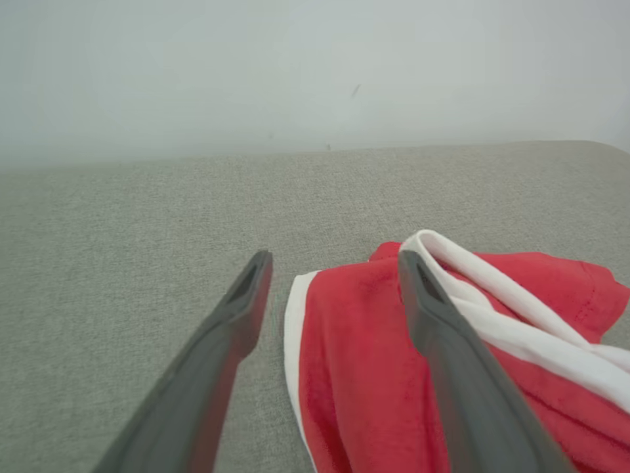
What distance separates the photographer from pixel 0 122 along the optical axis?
0.349 m

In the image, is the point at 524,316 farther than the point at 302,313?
No

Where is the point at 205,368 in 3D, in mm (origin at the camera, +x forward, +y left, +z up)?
(67, 22, -27)

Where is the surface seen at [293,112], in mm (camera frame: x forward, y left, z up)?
(429, 30, 169)

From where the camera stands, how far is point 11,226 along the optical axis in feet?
0.698

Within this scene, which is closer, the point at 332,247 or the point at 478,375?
the point at 478,375

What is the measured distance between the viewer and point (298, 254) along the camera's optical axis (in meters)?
0.220

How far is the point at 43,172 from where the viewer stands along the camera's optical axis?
0.262 meters

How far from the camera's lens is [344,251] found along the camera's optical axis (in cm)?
22.7

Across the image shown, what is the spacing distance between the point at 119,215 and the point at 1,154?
28.6 cm

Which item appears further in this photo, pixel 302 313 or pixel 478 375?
pixel 302 313

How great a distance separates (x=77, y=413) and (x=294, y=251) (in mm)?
138

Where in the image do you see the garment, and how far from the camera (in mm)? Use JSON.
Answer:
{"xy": [357, 368], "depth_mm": 138}

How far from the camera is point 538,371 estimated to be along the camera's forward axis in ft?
0.367

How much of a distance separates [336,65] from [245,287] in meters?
0.388

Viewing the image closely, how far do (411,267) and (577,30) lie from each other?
0.597 meters

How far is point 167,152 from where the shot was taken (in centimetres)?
42.4

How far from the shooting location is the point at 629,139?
656 millimetres
